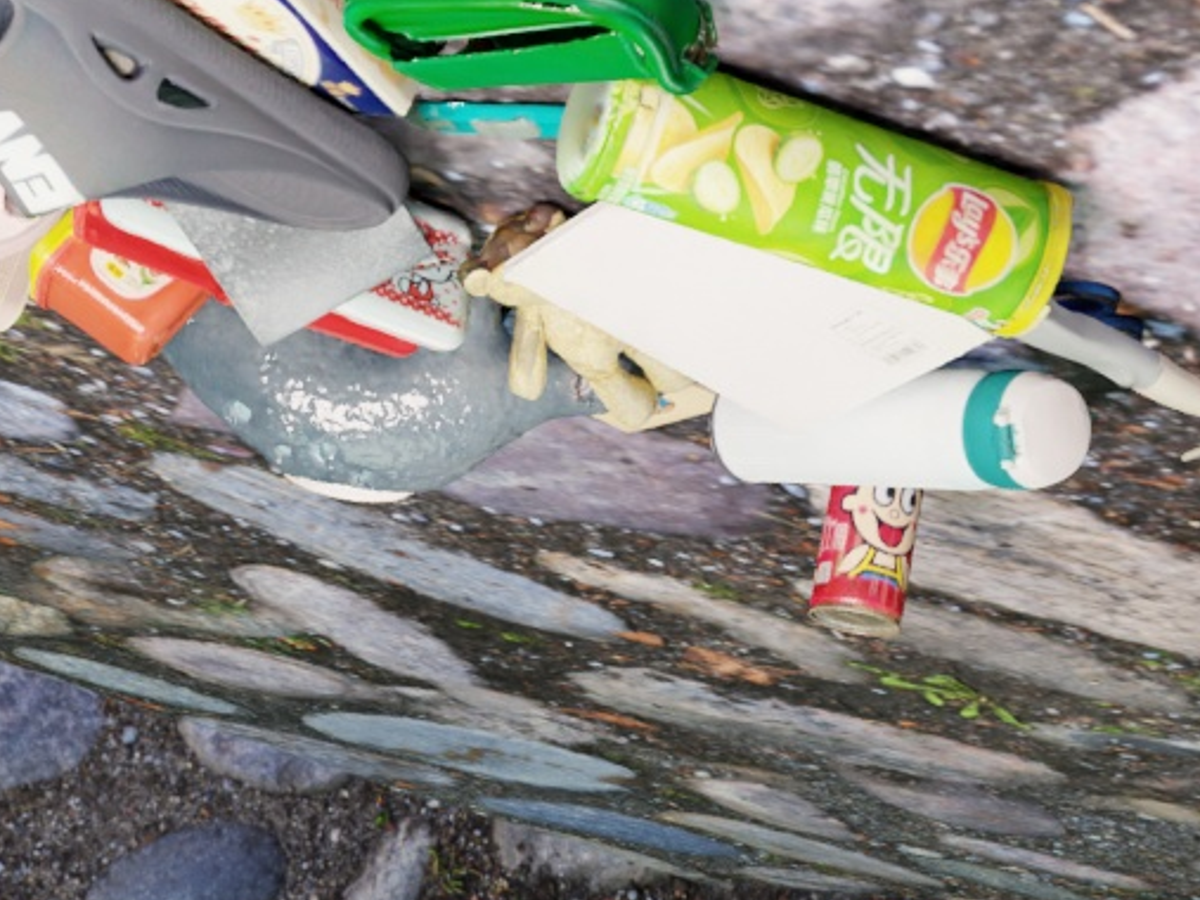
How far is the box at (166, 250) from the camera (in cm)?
109.0
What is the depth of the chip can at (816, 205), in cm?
93.2
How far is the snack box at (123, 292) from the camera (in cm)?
115.2
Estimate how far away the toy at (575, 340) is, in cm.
114.1
